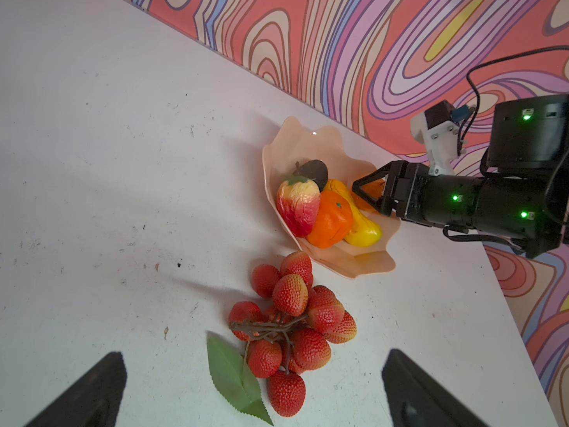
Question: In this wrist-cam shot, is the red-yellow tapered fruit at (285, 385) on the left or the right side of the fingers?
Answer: Right

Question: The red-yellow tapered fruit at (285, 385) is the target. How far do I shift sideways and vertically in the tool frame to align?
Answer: Right: 3.8 centimetres, down: 16.8 centimetres

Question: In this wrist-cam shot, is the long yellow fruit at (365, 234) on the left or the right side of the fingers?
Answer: Right

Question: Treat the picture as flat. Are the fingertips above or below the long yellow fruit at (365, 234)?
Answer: Below

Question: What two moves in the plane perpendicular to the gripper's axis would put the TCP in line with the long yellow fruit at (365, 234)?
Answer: Right: 17.4 centimetres, down: 10.2 centimetres

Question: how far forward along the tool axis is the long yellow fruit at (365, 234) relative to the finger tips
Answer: 27.0 centimetres

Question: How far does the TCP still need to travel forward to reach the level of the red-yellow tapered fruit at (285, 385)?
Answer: 10.3 centimetres

